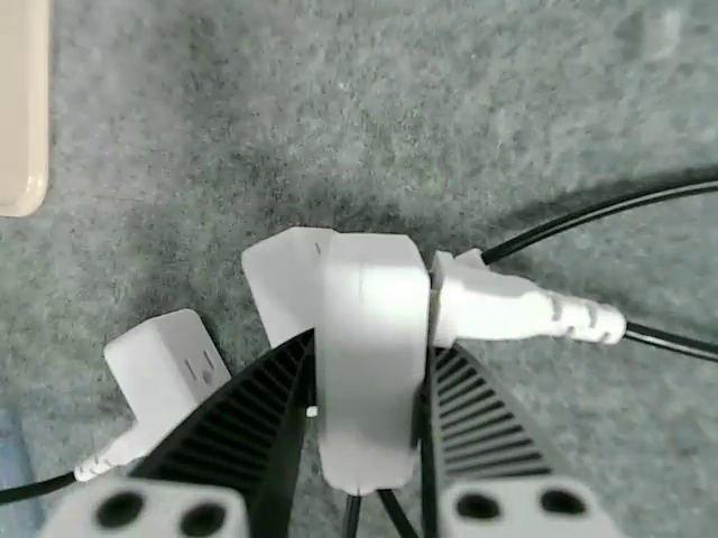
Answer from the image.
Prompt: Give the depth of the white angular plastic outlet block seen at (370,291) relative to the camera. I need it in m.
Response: 0.096 m

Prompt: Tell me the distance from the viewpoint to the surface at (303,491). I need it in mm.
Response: 163 mm

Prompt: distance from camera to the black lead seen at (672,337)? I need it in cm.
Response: 11.3 cm

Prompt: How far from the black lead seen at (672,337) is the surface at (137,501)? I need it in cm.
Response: 11.0 cm

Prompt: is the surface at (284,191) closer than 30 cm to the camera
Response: Yes

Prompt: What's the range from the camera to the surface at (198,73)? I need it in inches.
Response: 6.7 in

